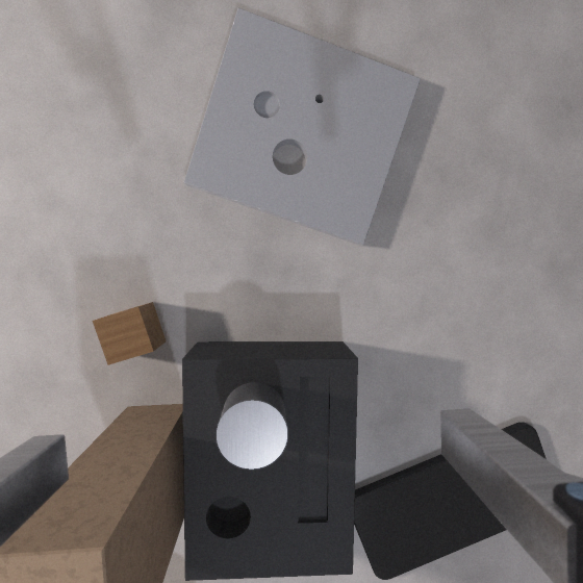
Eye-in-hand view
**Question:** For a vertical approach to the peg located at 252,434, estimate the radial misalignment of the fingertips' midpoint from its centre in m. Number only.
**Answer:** 0.042

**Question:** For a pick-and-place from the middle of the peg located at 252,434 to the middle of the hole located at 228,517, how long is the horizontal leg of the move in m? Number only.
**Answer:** 0.070

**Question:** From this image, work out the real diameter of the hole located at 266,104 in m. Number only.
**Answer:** 0.018

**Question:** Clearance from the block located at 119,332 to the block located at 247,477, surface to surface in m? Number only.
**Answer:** 0.023

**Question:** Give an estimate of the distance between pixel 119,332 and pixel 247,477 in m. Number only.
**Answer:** 0.123

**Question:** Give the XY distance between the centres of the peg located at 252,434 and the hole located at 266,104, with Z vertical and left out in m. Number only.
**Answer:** 0.199

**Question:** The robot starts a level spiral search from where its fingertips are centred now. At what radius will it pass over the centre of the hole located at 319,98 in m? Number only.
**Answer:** 0.167

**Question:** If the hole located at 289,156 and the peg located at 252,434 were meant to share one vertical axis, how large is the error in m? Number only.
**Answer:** 0.167

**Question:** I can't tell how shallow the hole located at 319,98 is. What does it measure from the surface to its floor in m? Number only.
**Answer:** 0.008

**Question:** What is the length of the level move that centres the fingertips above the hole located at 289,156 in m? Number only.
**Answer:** 0.125

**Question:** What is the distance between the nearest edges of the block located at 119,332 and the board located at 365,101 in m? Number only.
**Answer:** 0.087

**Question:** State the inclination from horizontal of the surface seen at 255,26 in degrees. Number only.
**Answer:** 0

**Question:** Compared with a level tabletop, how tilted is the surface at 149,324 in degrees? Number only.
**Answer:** 89

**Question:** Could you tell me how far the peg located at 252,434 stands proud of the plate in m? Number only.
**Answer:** 0.030

